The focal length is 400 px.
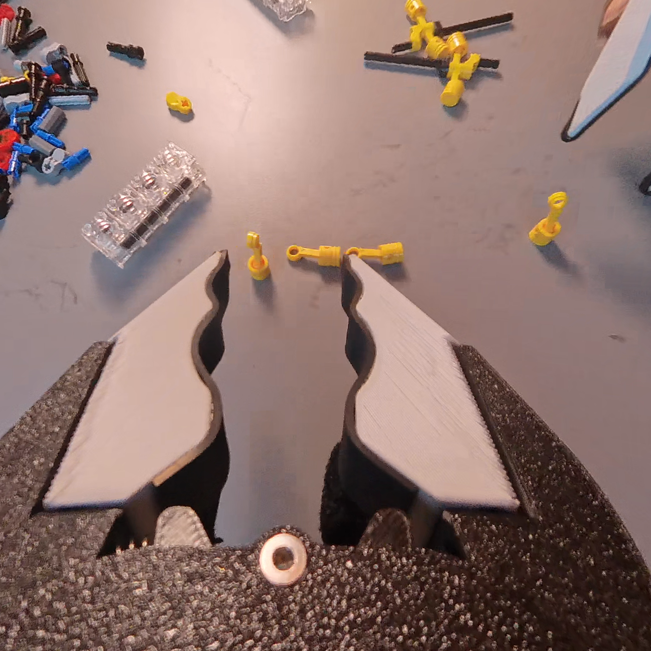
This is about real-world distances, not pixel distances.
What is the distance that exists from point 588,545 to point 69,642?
0.07 meters

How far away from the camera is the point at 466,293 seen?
0.20m

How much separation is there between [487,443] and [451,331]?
0.12 metres

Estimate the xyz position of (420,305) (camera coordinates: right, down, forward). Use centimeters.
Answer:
(4.3, -1.1, 19.3)

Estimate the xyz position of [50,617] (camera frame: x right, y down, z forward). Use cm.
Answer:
(-3.2, 3.3, 4.6)

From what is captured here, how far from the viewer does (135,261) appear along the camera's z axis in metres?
0.19

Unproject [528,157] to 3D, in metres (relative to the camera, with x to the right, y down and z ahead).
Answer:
(0.105, -0.089, 0.216)

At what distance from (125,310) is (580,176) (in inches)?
9.33

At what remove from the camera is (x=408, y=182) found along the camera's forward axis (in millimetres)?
210

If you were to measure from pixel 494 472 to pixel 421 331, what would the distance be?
39 millimetres

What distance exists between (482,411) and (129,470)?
65mm

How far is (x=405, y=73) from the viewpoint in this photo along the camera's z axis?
229 mm

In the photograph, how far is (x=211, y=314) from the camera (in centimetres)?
10.2

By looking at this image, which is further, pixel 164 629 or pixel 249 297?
pixel 249 297

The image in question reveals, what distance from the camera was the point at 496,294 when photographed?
195 millimetres

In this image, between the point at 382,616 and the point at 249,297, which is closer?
the point at 382,616

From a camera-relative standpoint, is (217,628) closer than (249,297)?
Yes

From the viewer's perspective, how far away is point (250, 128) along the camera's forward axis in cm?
21.7

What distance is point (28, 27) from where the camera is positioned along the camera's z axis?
233 millimetres

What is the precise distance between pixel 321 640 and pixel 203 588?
0.59 inches

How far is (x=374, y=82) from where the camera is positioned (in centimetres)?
22.7
